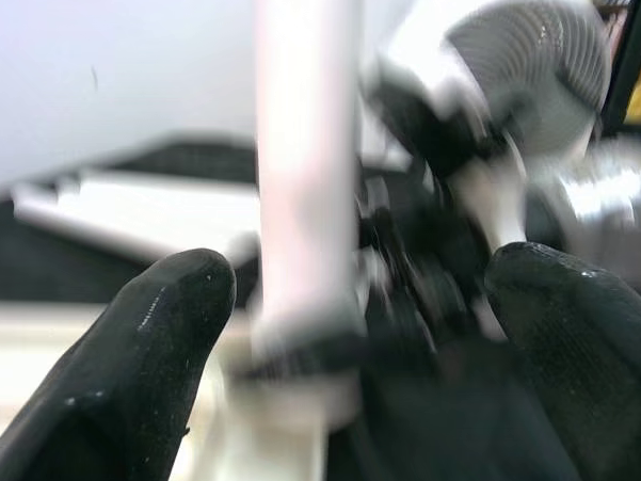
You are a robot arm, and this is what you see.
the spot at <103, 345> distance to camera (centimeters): 6.1
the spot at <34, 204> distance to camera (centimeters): 47.7
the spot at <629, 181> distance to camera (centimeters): 17.0
